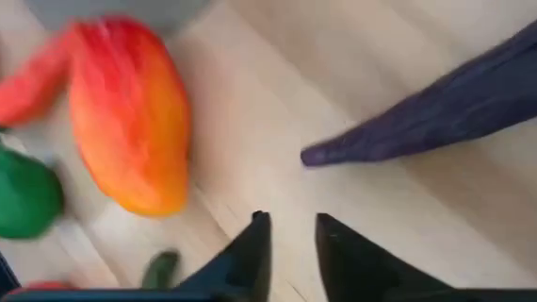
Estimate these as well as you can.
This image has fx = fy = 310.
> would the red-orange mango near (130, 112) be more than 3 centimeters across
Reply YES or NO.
YES
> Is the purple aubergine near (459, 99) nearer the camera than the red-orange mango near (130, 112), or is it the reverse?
purple aubergine
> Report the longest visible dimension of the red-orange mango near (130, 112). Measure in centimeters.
11
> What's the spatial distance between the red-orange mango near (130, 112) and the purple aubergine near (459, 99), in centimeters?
16
